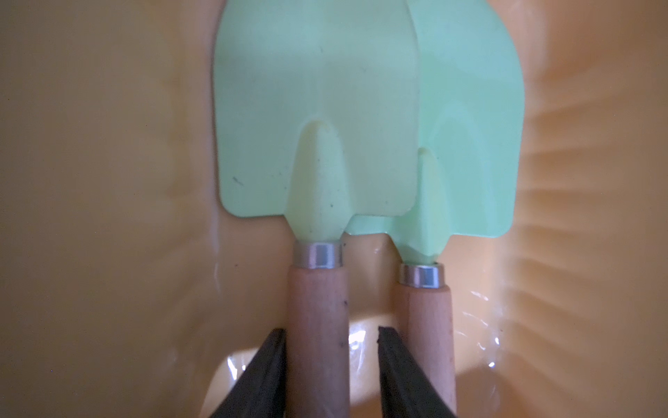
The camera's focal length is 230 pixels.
<question>the depth at the green shovel near <318, 90>? Give it in cm.</question>
<answer>8.7 cm.</answer>
<question>Gripper aimed at the green shovel near <318, 90>, within 5 cm?</question>
<answer>No.</answer>
